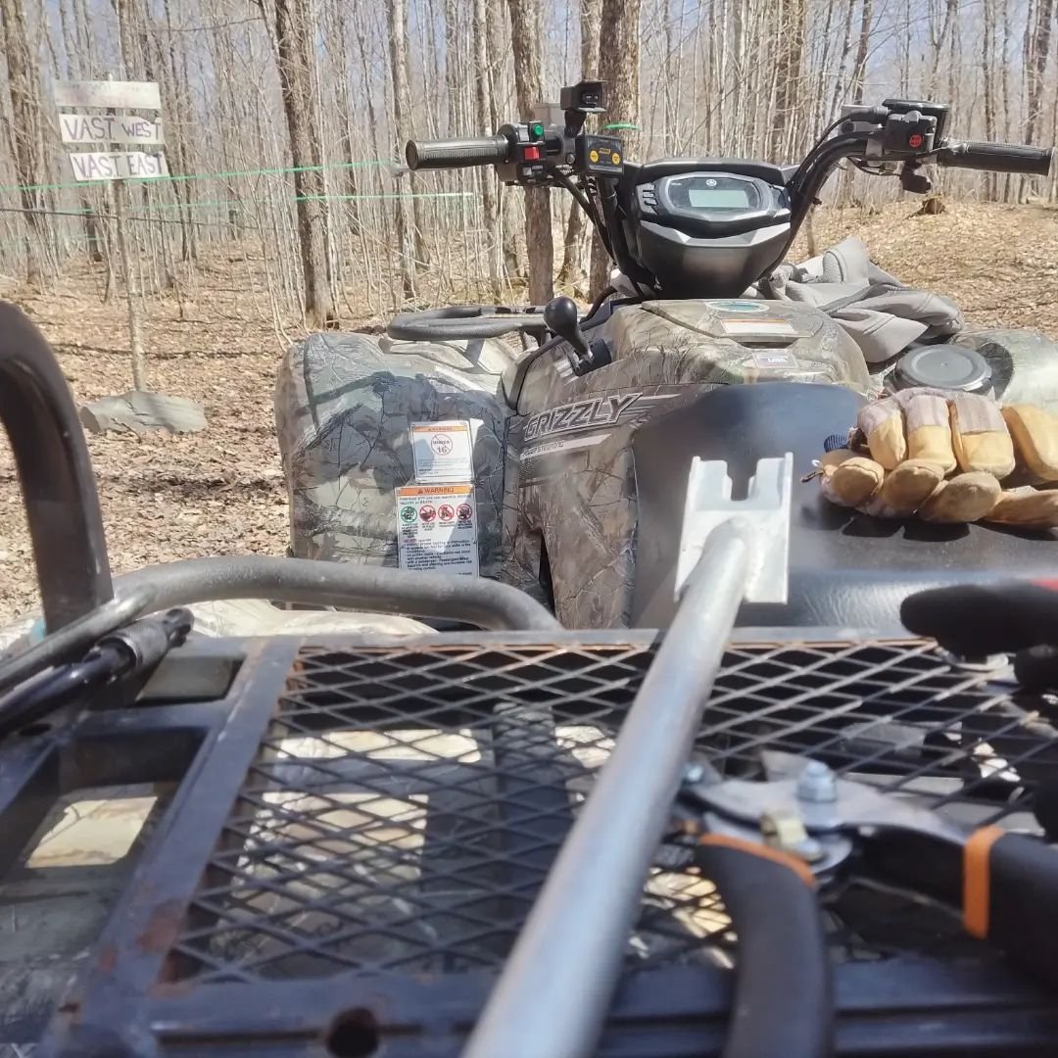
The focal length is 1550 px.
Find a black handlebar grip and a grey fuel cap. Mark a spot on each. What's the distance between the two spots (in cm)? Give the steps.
Black handlebar grip: pixel (457, 153), depth ≈ 177.7 cm
Grey fuel cap: pixel (943, 368), depth ≈ 174.0 cm
Difference in the image plane ≈ 60.3 cm
Depth difference = 177.7 − 174.0 = 3.7 cm
Straight-line distance = √(difference in the image plane² + depth difference²) = √(60.3² + 3.7²) = 60.4 cm
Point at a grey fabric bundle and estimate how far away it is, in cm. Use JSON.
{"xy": [864, 300], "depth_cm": 204.6}
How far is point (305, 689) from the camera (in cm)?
101.6
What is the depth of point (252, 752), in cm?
96.1
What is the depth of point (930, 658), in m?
1.020
